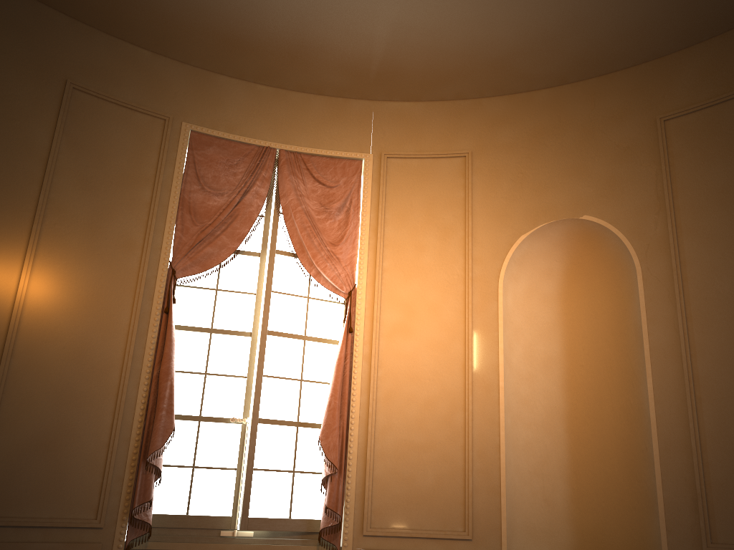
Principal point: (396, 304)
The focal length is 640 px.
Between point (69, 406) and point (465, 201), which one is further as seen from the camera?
point (465, 201)

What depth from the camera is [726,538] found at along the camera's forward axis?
3.49 meters

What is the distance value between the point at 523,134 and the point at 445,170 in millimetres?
646

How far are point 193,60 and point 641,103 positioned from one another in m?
3.28

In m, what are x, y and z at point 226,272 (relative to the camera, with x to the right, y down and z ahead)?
(-1.25, -0.23, 4.67)

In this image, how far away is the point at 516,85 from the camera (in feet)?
16.0

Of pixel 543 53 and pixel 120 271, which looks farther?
pixel 543 53

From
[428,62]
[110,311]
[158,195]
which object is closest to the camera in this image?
[110,311]

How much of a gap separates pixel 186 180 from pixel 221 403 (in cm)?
161

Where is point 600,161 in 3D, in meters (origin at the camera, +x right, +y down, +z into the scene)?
(1.46, -1.02, 4.54)

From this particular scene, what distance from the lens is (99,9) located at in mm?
4278

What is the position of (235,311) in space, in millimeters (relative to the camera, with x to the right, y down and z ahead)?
(-1165, 50, 4605)

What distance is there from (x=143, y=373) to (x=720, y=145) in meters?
3.98

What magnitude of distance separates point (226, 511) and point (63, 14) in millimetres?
3536

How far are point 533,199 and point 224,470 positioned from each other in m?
2.89

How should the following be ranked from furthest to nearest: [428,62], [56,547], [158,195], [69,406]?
[428,62], [158,195], [69,406], [56,547]

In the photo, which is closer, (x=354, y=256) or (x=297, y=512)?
(x=297, y=512)

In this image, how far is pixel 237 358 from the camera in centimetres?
451

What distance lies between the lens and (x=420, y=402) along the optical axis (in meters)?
4.34

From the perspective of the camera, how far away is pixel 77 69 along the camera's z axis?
4304mm

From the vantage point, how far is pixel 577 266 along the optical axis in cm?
476

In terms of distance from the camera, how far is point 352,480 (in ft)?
13.7

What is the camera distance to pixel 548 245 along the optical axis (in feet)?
15.5
